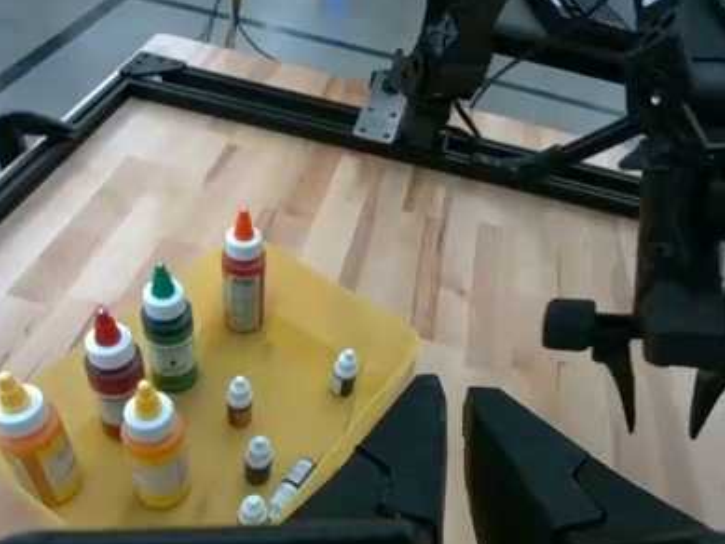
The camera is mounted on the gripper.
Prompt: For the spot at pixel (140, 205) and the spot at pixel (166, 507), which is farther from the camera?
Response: Probably the spot at pixel (140, 205).

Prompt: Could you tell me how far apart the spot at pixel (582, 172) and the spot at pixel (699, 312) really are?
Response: Around 442 millimeters.

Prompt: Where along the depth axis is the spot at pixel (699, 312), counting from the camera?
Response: Looks like 365 millimeters.

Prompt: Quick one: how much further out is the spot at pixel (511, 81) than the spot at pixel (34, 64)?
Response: My estimate is 384 millimeters.

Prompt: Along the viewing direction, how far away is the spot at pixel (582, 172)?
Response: The camera is 772 millimeters from the spot at pixel (582, 172).

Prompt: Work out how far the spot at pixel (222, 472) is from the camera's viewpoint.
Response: The depth is 434 millimeters.

